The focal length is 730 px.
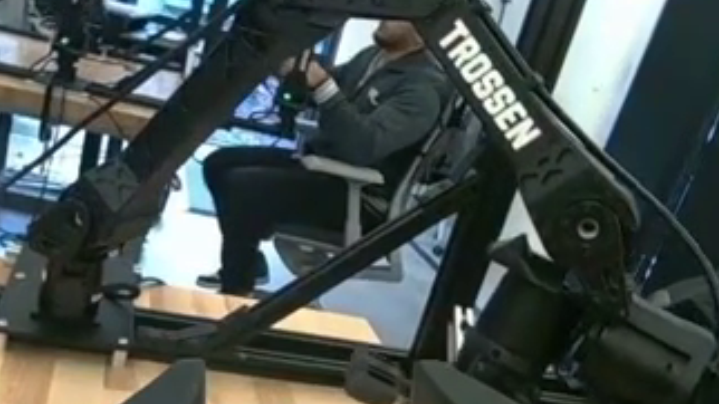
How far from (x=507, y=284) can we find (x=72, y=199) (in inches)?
14.52

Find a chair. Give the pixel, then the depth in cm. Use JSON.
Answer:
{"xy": [358, 179], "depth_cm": 197.9}

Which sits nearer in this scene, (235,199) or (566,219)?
(566,219)

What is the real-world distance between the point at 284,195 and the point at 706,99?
60.77 inches

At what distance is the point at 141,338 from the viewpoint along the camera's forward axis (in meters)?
0.647

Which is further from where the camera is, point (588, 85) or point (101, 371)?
point (588, 85)

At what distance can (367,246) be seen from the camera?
680mm

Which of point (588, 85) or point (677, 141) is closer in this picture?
point (677, 141)

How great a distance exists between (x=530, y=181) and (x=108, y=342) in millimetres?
382

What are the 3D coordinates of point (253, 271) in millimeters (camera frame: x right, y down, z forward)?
(-329, 213, 2203)

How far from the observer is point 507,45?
1.634ft

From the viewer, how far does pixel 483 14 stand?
1.649 ft

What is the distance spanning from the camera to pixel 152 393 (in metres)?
0.087

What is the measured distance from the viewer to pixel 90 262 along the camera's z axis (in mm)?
625

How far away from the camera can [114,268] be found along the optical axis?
67.5cm

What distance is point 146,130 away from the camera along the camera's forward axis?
598 millimetres

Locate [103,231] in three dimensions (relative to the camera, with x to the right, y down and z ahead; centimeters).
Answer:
(-22.0, 2.4, 60.0)

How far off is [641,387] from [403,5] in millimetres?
293
